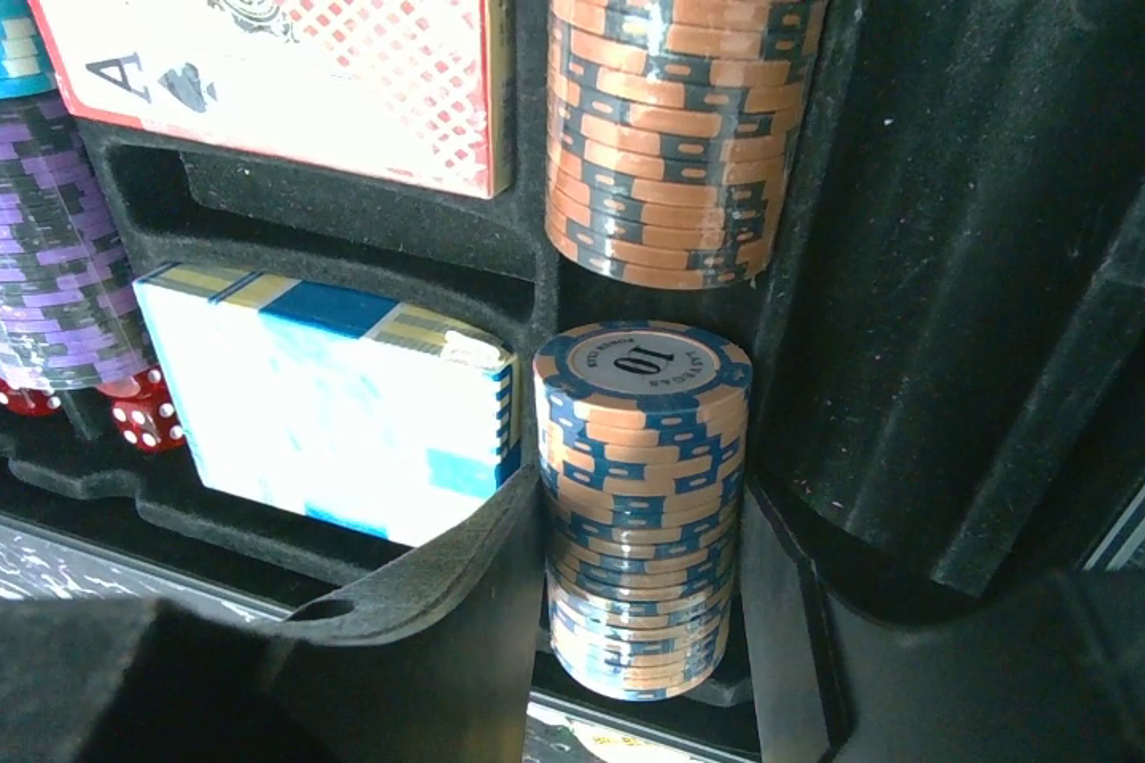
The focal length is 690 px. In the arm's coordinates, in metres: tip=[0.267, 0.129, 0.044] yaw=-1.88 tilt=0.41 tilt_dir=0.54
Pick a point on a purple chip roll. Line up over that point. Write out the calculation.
Purple chip roll: pixel (50, 239)
Spot straight below the gripper: (645, 476)
Error right in the picture ≈ -0.132 m
Error up in the picture ≈ 0.042 m
Picture right, in the arm's axes = (cos(yaw), sin(yaw)) = (cos(-1.88), sin(-1.88)) = (-0.304, -0.953)
Picture up, in the arm's axes = (-sin(yaw), cos(yaw)) = (0.953, -0.304)
Move = error right · picture right + error up · picture up = -0.132 · (-0.304, -0.953) + 0.042 · (0.953, -0.304) = (0.080, 0.113) m
New position = tip + move = (0.267, 0.129) + (0.080, 0.113) = (0.347, 0.242) m
Distance to move = √(0.080² + 0.113²) = 0.138 m
Lined up before moving (within 0.02 m)? 0.138 ≥ 0.02, so no
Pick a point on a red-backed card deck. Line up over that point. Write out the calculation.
Red-backed card deck: pixel (298, 81)
Spot straight below the gripper: (645, 476)
Error right in the picture ≈ -0.062 m
Error up in the picture ≈ 0.077 m
Picture right, in the arm's axes = (cos(yaw), sin(yaw)) = (cos(-1.88), sin(-1.88)) = (-0.304, -0.953)
Picture up, in the arm's axes = (-sin(yaw), cos(yaw)) = (0.953, -0.304)
Move = error right · picture right + error up · picture up = -0.062 · (-0.304, -0.953) + 0.077 · (0.953, -0.304) = (0.092, 0.036) m
New position = tip + move = (0.267, 0.129) + (0.092, 0.036) = (0.359, 0.165) m
Distance to move = √(0.092² + 0.036²) = 0.099 m
Lined up before moving (within 0.02 m)? 0.099 ≥ 0.02, so no
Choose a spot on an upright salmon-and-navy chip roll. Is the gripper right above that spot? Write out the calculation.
Upright salmon-and-navy chip roll: pixel (640, 495)
Spot straight below the gripper: (645, 476)
Error right in the picture ≈ 0.007 m
Error up in the picture ≈ 0.017 m (as if seen from straight overhead; perspective puts the point's pixel below the landing spot)
Picture right, in the arm's axes = (cos(yaw), sin(yaw)) = (cos(-1.88), sin(-1.88)) = (-0.304, -0.953)
Picture up, in the arm's axes = (-sin(yaw), cos(yaw)) = (0.953, -0.304)
Move = error right · picture right + error up · picture up = 0.007 · (-0.304, -0.953) + 0.017 · (0.953, -0.304) = (0.014, -0.012) m
New position = tip + move = (0.267, 0.129) + (0.014, -0.012) = (0.281, 0.117) m
Distance to move = √(0.014² + (-0.012)²) = 0.018 m
Lined up (within 0.02 m)? 0.018 < 0.02, so yes
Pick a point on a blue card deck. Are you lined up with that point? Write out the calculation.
Blue card deck: pixel (329, 406)
Spot straight below the gripper: (645, 476)
Error right in the picture ≈ -0.076 m
Error up in the picture ≈ 0.005 m
Picture right, in the arm's axes = (cos(yaw), sin(yaw)) = (cos(-1.88), sin(-1.88)) = (-0.304, -0.953)
Picture up, in the arm's axes = (-sin(yaw), cos(yaw)) = (0.953, -0.304)
Move = error right · picture right + error up · picture up = -0.076 · (-0.304, -0.953) + 0.005 · (0.953, -0.304) = (0.028, 0.071) m
New position = tip + move = (0.267, 0.129) + (0.028, 0.071) = (0.295, 0.200) m
Distance to move = √(0.028² + 0.071²) = 0.076 m
Lined up (within 0.02 m)? 0.076 ≥ 0.02, so no
